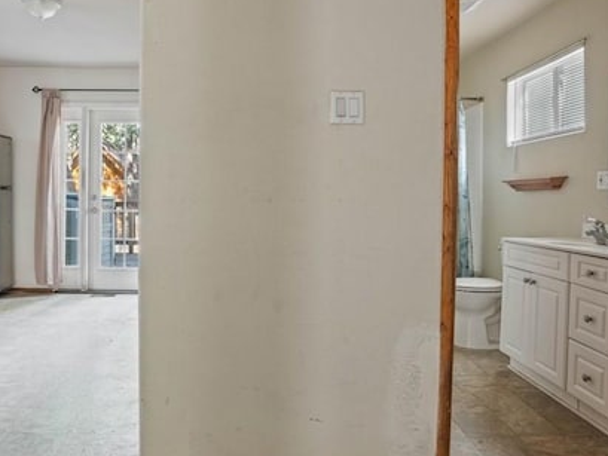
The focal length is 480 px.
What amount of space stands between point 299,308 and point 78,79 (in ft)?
14.6

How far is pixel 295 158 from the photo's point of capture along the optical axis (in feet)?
5.39

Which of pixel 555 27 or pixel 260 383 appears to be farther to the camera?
pixel 555 27

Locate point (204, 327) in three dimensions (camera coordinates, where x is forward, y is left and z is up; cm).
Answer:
(164, 35, -34)

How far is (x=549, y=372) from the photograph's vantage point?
8.61ft

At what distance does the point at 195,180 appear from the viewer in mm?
1600

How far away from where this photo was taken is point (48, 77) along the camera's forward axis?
4.83 m

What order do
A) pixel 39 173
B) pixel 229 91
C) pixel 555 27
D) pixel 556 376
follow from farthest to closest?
pixel 39 173 → pixel 555 27 → pixel 556 376 → pixel 229 91

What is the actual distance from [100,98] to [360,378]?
4431 millimetres

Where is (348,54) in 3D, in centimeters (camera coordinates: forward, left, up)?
(164, -15, 61)

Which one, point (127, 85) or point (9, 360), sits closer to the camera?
point (9, 360)

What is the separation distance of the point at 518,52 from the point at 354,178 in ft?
8.90

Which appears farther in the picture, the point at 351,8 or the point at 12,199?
the point at 12,199

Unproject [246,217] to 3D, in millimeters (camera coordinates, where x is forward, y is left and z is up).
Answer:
(1636, 205, 38)

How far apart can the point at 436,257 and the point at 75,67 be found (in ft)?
15.3

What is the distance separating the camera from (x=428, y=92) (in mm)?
1686

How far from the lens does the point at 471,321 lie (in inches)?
138

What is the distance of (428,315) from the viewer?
1.74 meters

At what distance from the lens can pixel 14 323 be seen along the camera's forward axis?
12.3 ft

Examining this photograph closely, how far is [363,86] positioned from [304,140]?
28 cm

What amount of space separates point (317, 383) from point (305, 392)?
0.05 meters

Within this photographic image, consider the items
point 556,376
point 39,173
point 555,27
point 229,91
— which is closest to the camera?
point 229,91

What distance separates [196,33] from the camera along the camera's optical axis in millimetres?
1557
